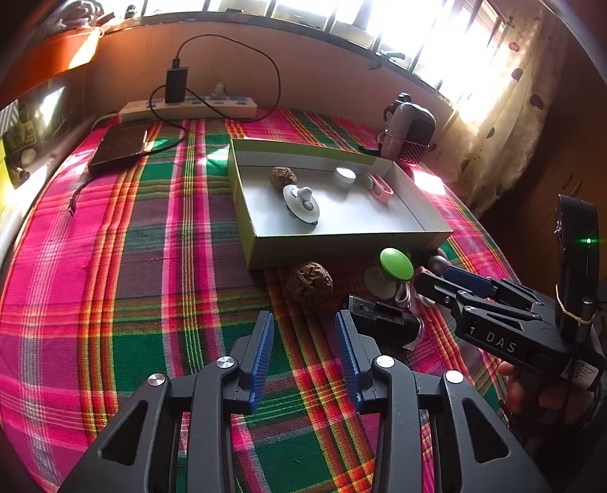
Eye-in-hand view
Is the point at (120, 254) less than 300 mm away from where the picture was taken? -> yes
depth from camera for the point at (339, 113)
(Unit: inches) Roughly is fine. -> about 21 in
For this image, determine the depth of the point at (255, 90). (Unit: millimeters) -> about 422 mm
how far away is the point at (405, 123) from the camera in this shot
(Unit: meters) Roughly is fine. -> about 0.34 m
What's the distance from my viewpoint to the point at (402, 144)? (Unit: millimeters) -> about 363 mm
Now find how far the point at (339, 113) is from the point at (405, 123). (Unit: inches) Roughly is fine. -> about 10 in
